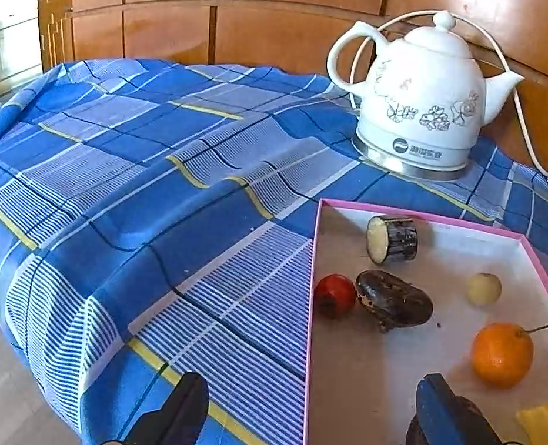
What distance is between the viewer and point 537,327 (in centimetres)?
21.4

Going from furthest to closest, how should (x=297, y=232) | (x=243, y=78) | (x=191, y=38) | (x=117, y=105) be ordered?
(x=191, y=38), (x=243, y=78), (x=117, y=105), (x=297, y=232)

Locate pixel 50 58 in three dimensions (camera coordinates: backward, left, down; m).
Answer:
(-1.988, 1.565, -1.206)

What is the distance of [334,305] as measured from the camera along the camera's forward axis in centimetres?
20.9

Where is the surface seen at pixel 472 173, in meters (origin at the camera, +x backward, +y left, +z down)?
(-0.425, -0.259, -0.073)

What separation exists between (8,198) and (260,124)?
315 millimetres

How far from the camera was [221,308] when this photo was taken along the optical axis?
224 millimetres

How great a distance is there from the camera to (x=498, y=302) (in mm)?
237

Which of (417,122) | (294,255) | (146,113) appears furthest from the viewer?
(146,113)

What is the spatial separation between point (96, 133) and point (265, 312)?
394 millimetres

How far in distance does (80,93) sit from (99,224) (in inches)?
19.16

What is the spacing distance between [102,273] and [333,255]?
174 mm

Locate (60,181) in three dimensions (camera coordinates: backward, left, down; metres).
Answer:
(-0.355, 0.240, -0.055)

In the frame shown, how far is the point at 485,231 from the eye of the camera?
0.27 metres

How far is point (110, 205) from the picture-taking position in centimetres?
29.3

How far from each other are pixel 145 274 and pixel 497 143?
541 millimetres

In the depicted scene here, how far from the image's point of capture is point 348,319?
8.60 inches

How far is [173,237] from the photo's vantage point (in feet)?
0.80

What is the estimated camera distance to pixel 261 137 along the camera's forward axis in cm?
42.4

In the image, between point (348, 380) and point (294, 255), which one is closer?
point (348, 380)

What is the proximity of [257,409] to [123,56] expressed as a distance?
1.09 metres

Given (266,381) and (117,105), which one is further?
(117,105)

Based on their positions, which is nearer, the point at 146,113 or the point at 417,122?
the point at 417,122
